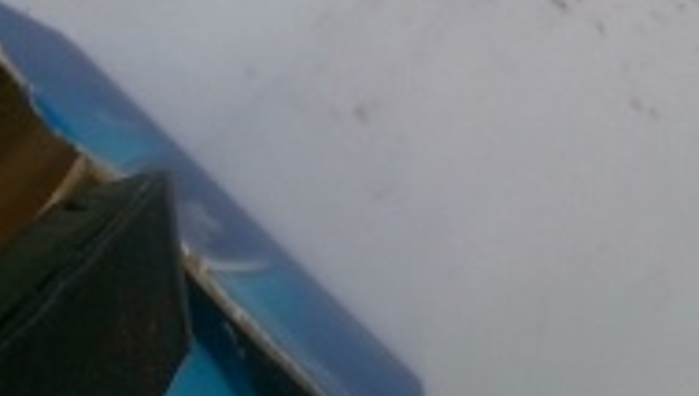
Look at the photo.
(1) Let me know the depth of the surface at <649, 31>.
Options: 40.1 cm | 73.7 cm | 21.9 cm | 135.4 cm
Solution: 40.1 cm
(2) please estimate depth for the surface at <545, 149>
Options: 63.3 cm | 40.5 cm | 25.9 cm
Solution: 40.5 cm
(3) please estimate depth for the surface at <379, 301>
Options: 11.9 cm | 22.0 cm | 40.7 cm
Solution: 40.7 cm
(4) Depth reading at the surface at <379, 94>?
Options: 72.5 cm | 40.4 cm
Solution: 40.4 cm
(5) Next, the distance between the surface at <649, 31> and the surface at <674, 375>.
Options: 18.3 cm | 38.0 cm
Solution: 18.3 cm
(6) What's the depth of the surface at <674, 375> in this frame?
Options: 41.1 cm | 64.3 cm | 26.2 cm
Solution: 41.1 cm
